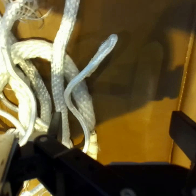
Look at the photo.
range the spot at column 76, row 69 to the tan leather chair seat seen at column 133, row 138 (cm)	11.6
farther of the spot at column 93, row 9 and the spot at column 111, row 147	spot at column 111, row 147
the spot at column 64, row 89/the tan leather chair seat seen at column 133, row 138 farther from lens	tan leather chair seat seen at column 133, row 138
relative depth the spot at column 10, row 31 wrt the spot at column 29, row 143 (cm)	7.9
Euclidean distance the spot at column 29, row 143 to the spot at column 73, row 60 (cm)	12.2
the spot at column 73, row 60 depth value (cm)	21.5
the spot at column 76, row 69 depth (from camera) (cm)	20.6
direct distance the spot at column 64, row 89–the spot at column 10, row 31 (cm)	7.9
